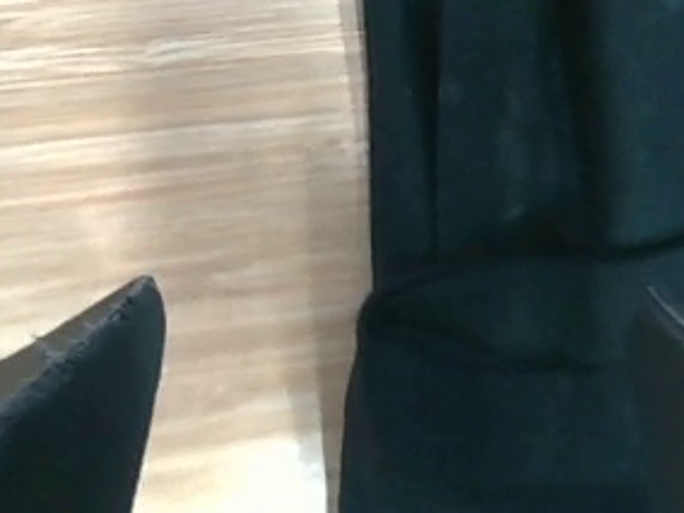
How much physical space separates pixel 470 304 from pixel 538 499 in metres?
0.043

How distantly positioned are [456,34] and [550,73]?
21mm

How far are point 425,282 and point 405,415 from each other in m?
0.026

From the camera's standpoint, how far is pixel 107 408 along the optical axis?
0.125 m

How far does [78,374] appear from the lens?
0.113 meters

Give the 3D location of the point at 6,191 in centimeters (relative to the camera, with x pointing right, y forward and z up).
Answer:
(-6.1, 17.8, 1.2)

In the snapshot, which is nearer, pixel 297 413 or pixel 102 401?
pixel 102 401

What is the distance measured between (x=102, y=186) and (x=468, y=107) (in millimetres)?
71

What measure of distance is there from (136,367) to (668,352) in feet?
0.243

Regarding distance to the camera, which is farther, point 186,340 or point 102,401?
point 186,340

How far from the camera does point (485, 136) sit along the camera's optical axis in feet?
0.602

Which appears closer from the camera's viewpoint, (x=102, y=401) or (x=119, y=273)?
(x=102, y=401)

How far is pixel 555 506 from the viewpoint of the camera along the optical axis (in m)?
0.193

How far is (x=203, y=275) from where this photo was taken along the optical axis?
18.4 cm

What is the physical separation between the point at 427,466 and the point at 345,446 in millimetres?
17

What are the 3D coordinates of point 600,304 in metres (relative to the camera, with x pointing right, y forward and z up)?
(0.052, 0.185, -0.010)

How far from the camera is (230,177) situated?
0.183 meters

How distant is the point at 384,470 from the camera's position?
0.188 meters

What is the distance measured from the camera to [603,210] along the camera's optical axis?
18.4 cm

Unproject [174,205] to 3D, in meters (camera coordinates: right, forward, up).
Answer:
(-0.031, 0.182, 0.010)

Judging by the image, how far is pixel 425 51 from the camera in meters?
0.179
